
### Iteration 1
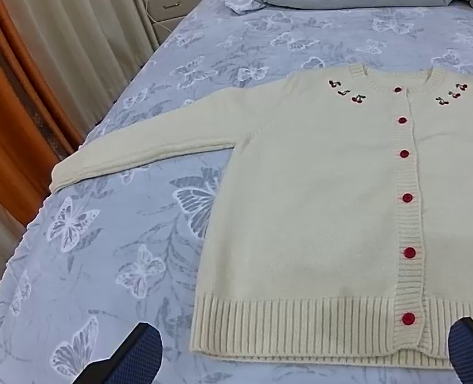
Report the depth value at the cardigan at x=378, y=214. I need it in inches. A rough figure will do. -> 16 inches

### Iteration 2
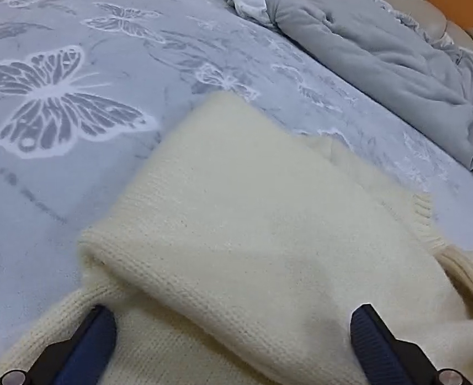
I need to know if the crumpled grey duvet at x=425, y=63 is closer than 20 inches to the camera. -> no
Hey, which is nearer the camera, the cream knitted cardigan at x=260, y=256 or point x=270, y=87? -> the cream knitted cardigan at x=260, y=256
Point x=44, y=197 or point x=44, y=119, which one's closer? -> point x=44, y=197

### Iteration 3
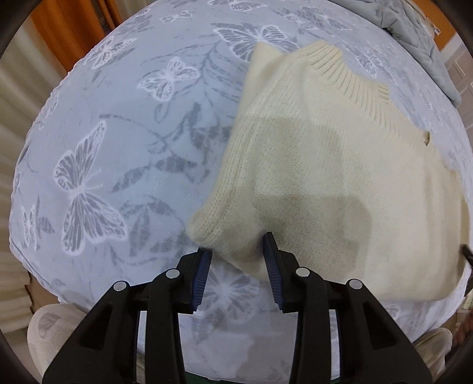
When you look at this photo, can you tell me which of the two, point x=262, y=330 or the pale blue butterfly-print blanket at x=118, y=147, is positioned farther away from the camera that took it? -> the pale blue butterfly-print blanket at x=118, y=147
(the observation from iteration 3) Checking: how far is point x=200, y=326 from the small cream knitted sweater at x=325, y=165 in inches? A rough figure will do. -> 7 inches
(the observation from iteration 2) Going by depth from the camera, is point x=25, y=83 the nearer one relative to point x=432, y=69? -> yes
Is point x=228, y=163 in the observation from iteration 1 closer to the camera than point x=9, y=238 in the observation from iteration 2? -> no
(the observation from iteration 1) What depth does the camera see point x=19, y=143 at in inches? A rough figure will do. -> 46 inches
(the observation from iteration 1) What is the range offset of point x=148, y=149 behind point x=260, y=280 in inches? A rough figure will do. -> 9 inches
